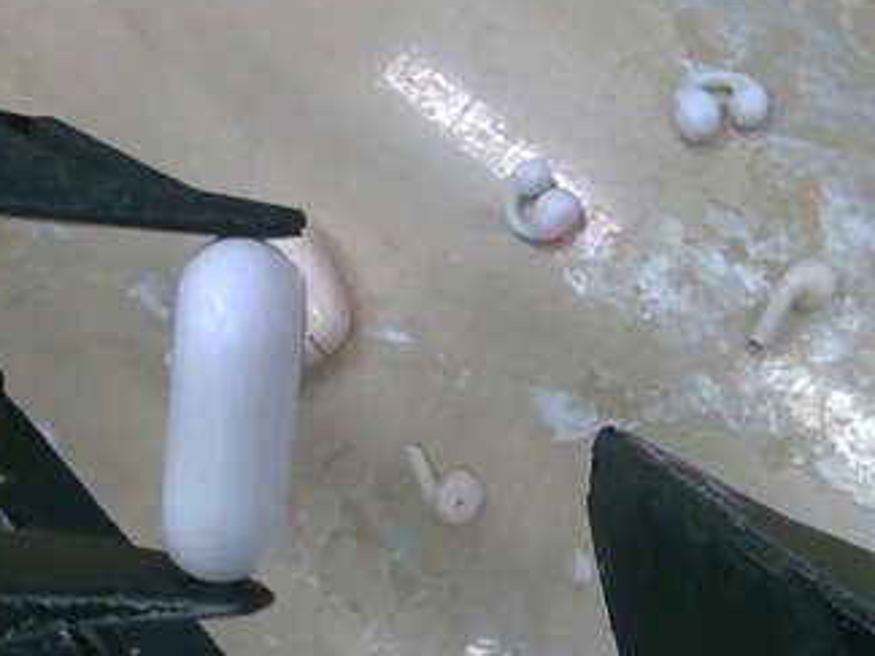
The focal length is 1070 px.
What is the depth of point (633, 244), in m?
0.34
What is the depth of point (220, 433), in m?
0.20
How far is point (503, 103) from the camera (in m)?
0.37
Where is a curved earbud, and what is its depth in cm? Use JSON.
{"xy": [544, 214], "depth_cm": 34.4}
